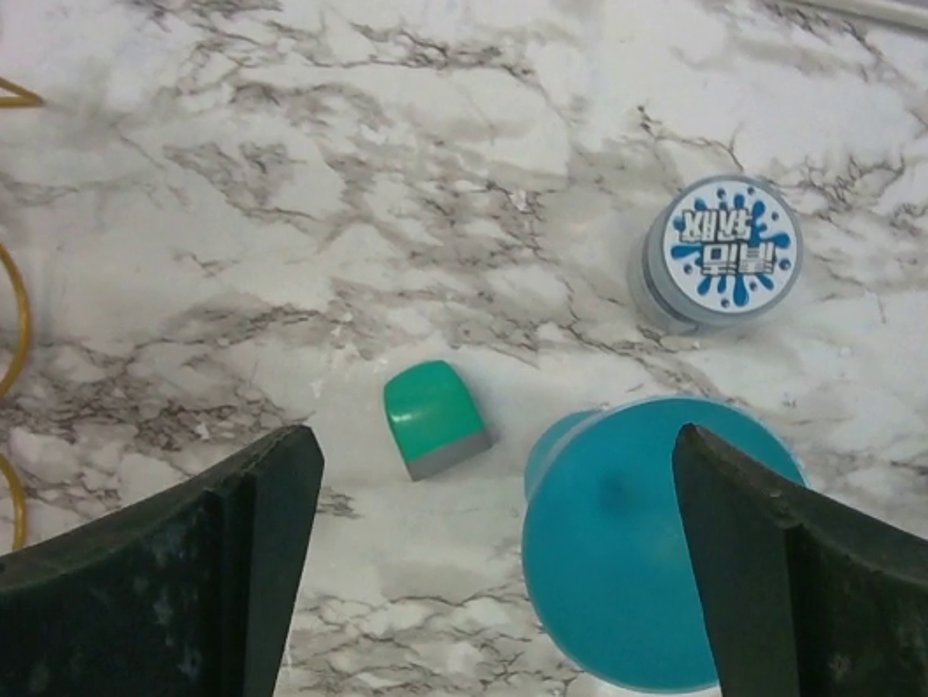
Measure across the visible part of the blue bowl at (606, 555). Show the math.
True size ≈ 8.3 cm
Edges: (579, 666), (698, 397)
Apparent size = √((698 − 579)² + (666 − 397)²) = 294 px
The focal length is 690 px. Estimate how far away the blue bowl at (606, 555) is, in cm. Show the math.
Distance = focal length × true size ÷ apparent size = 690 × 8.3 ÷ 294 = 19.5 cm
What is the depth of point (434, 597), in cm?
35.2
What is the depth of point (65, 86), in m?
0.37
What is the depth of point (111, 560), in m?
0.08
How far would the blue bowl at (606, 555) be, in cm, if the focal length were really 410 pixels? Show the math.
Distance = focal length × true size ÷ apparent size = 410 × 8.3 ÷ 294 = 11.6 cm
